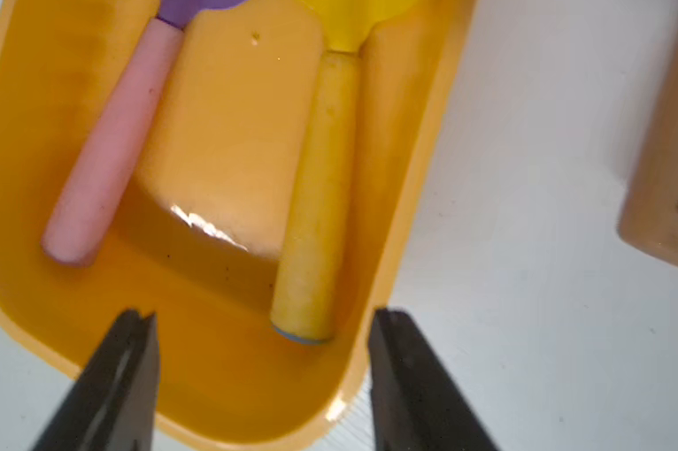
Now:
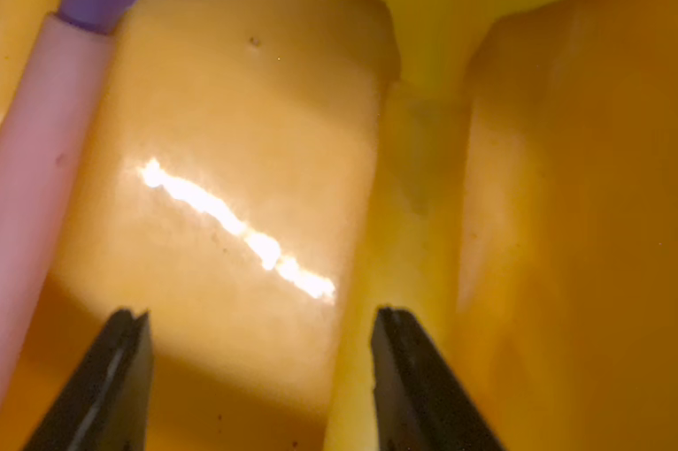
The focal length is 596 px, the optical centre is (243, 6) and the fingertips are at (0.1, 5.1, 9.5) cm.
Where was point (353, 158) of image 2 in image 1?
[302, 96]
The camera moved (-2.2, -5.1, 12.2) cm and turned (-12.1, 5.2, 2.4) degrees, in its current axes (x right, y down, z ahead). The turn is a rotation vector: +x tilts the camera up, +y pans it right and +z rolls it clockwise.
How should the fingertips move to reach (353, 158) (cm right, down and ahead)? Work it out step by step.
Same point in image 1: (302, 96)
Lens distortion: small
Without the rotation = (302, 96) rotated by (12.1, -5.2, -2.4) degrees = (248, -32)
Parallax in y = -32 - 158 = -190 px
Pixels from centre = -32 - 6 = -38 px
Depth = (focal length × move down - pixels from centre × move ahead) / parallax = (596 × (-5.1) - (-38) × 12.2) / (-190) = (-3039.6 - (-463.6)) / (-190) = -2576 / (-190) = 13.6 cm
Right of the camera ≈ 2.5 cm
Down from the camera ≈ 3.2 cm
Offset = (right, down, depth) - fingertips = (2.5, 3.2, 13.6) - (0.1, 5.1, 9.5) = (2.4, -1.9, 4.1) cm
Would closing now pinch that exact spot? no
